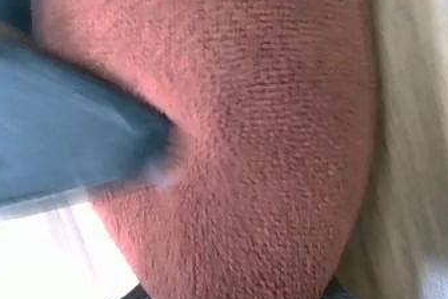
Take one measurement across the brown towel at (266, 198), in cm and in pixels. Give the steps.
Actual size ≈ 5.9 cm
Edge pixels: (95, 201), (362, 197)
Size in pixels = √((362 − 95)² + (201 − 197)²) = 267 px
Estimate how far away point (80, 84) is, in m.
0.098
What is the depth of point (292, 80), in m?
0.106
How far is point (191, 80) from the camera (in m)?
0.101
